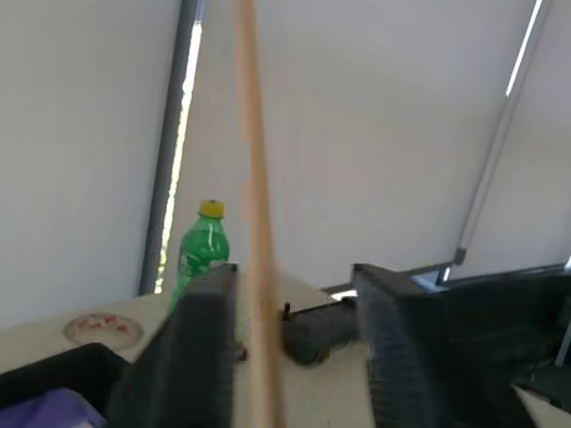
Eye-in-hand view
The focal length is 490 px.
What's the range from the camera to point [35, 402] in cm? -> 33.7 cm
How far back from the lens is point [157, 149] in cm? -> 89.7 cm
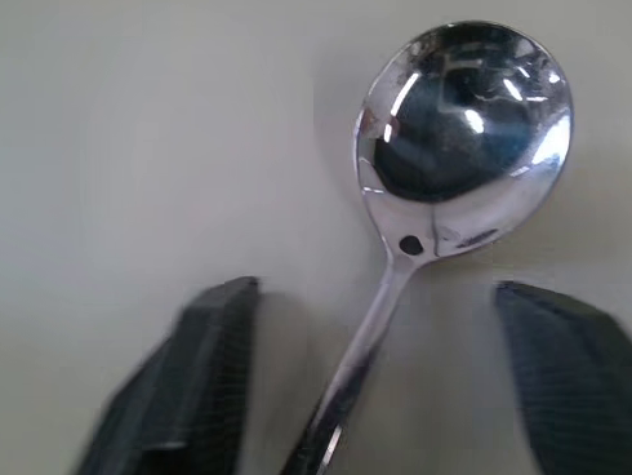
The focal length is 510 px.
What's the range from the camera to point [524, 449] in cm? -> 8.9 cm
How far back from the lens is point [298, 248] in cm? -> 11.2 cm
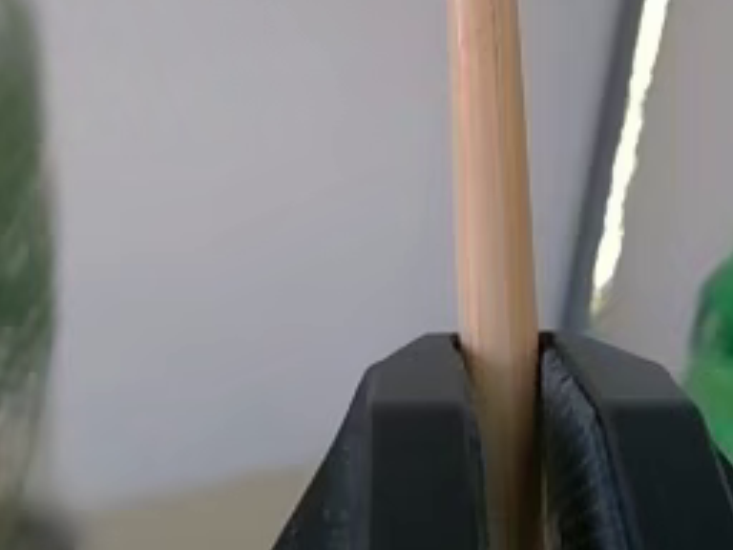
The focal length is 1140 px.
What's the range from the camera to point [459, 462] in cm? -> 7.3 cm
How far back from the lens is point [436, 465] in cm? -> 7.3 cm
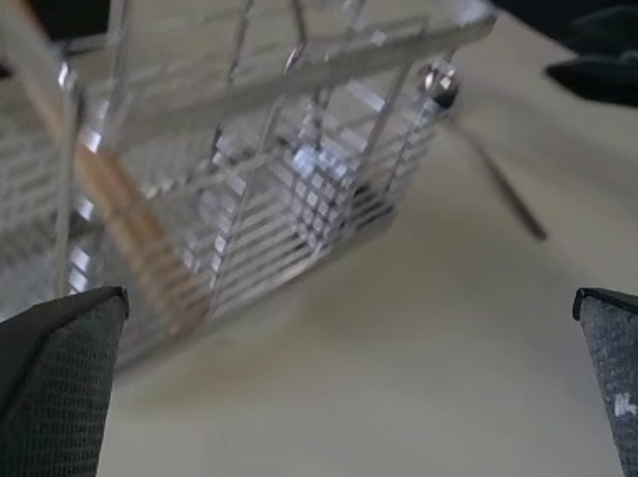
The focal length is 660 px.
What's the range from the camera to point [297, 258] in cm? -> 34.0 cm
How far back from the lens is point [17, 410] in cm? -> 6.4 cm
